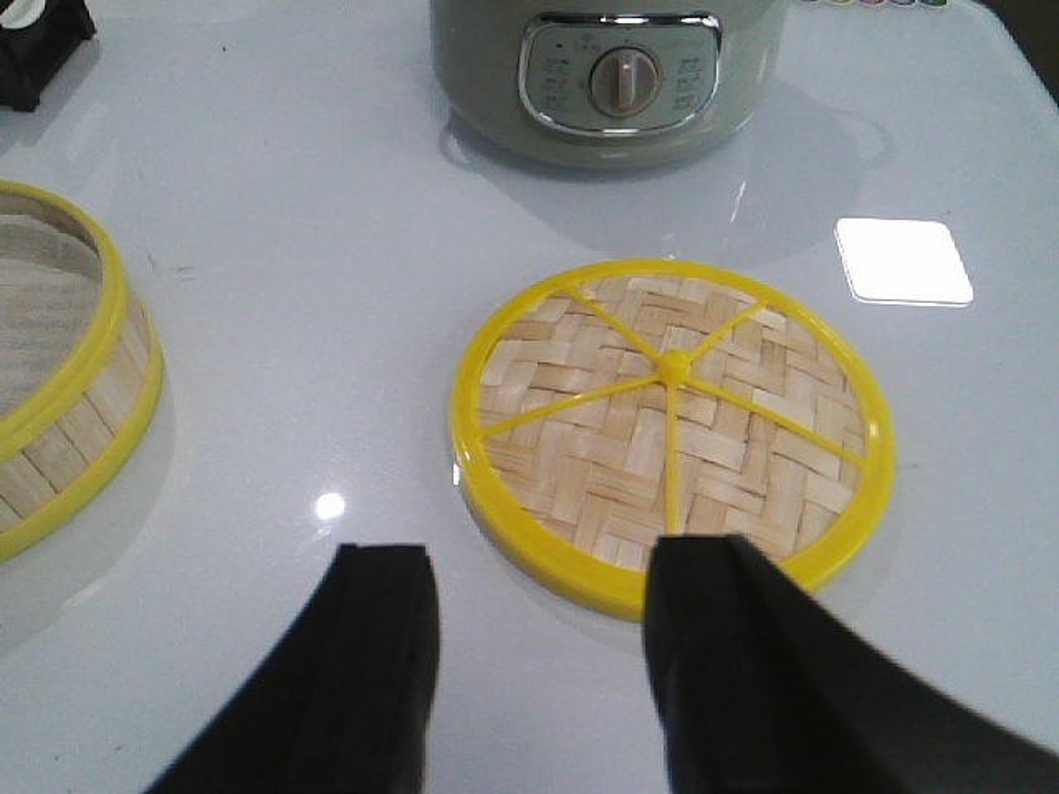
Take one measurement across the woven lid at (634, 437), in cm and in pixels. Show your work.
Real size ~ 21.4 cm
Opposite edges: (460, 468), (879, 394)
Size in the image = sqrt((879 - 460)**2 + (468 - 394)**2) = 425 px
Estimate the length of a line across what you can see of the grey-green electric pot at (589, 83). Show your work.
Real size ~ 21.6 cm
Opposite edges: (442, 84), (766, 84)
Size in the image = 766 - 442 = 324 px
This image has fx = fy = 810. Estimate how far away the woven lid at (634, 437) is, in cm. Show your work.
Depth = focal length * real size / size in the image = 810 * 21.4 / 425 = 40.8 cm
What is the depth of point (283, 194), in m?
0.55
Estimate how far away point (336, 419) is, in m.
0.43
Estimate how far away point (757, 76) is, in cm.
53.3
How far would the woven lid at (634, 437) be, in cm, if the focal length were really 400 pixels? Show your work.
Depth = focal length * real size / size in the image = 400 * 21.4 / 425 = 20.1 cm
